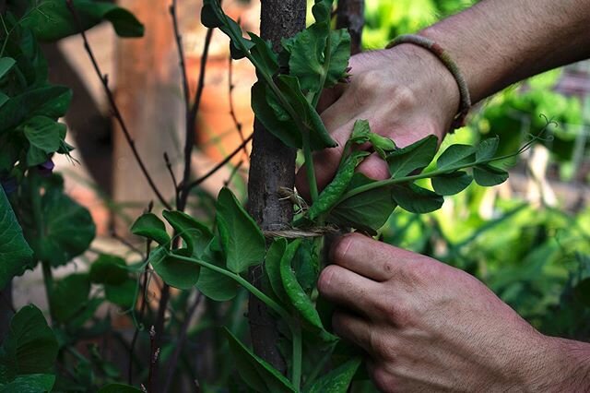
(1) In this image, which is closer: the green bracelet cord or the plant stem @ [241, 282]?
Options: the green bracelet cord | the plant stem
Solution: the plant stem
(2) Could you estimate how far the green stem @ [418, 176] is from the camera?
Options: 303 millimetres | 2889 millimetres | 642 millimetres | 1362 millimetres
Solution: 642 millimetres
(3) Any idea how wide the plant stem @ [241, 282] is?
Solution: 3 millimetres.
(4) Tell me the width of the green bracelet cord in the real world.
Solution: 6 millimetres.
